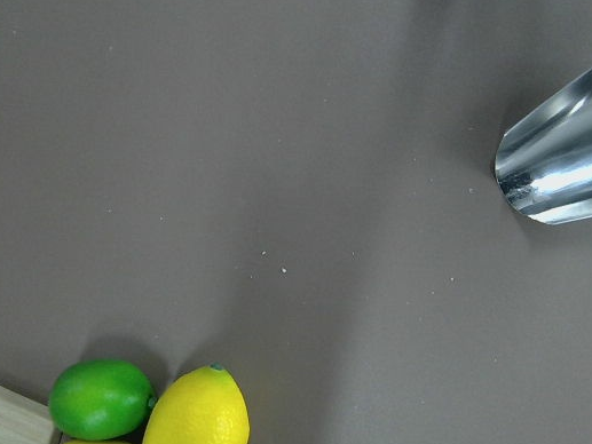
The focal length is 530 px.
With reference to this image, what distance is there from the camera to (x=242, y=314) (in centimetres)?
38.9

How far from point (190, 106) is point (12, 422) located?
26.7cm

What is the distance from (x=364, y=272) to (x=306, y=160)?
91 millimetres

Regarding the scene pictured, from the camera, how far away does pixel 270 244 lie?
38.8cm

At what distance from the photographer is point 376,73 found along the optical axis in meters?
0.379

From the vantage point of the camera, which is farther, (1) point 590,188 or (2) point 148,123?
(2) point 148,123

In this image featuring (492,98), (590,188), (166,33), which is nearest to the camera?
(590,188)

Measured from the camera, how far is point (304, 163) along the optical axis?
38.5 cm

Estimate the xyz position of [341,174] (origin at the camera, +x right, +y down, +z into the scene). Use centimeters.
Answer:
(3.3, -3.4, 38.1)

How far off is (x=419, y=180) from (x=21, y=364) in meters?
0.332

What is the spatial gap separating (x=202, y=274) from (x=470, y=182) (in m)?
0.204

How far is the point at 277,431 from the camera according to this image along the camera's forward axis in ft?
1.255

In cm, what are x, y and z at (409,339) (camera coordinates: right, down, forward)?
(7.9, 8.2, 37.0)

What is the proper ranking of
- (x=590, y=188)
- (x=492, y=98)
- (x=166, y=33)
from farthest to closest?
(x=166, y=33)
(x=492, y=98)
(x=590, y=188)

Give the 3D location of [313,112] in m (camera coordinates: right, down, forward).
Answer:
(0.013, -0.080, 0.385)

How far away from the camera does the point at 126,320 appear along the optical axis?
404mm

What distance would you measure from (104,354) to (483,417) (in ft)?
0.912

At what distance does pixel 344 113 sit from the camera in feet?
1.252

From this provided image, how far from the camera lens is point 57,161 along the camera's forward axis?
41.7cm

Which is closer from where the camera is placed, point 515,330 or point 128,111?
point 515,330

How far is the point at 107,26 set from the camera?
0.414m

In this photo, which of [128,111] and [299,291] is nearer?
[299,291]

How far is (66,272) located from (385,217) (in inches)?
9.65
